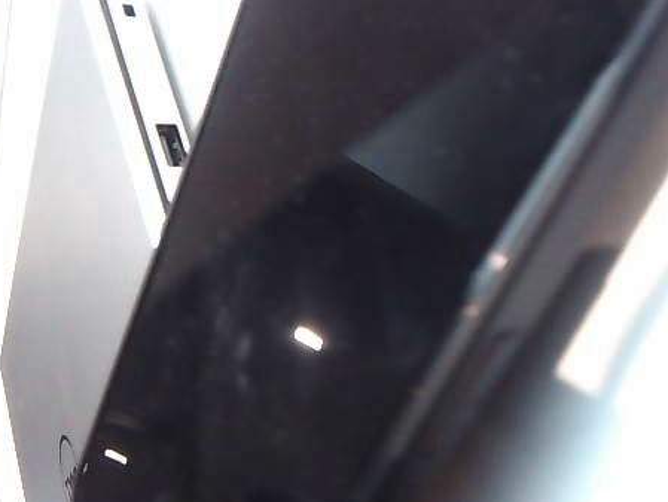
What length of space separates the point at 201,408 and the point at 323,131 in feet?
0.194

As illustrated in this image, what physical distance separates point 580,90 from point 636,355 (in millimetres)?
32

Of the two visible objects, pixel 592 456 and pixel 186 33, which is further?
pixel 186 33

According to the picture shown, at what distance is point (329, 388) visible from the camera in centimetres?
10.3

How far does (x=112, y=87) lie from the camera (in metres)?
0.184

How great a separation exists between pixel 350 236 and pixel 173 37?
0.113m

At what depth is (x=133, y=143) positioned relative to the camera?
0.584 ft

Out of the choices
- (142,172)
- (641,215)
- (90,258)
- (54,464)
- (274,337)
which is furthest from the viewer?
(54,464)

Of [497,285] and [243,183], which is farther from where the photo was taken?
[243,183]

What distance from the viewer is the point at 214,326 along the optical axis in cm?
12.7

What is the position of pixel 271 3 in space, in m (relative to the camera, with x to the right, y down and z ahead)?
(-0.010, -0.041, 0.114)

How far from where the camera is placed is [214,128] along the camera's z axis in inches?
5.05

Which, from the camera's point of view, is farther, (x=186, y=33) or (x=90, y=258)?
(x=90, y=258)

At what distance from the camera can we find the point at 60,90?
215 millimetres

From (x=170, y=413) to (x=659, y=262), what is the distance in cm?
10.0

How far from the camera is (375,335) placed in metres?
0.096

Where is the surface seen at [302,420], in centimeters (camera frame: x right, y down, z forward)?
(-0.5, 2.7, 10.7)

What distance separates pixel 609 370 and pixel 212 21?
12.7cm

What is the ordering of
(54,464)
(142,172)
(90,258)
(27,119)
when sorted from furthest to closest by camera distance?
(27,119), (54,464), (90,258), (142,172)

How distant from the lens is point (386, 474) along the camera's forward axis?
9.4 cm

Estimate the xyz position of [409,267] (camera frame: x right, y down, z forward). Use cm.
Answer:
(1.0, 0.2, 9.2)

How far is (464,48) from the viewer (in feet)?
0.276
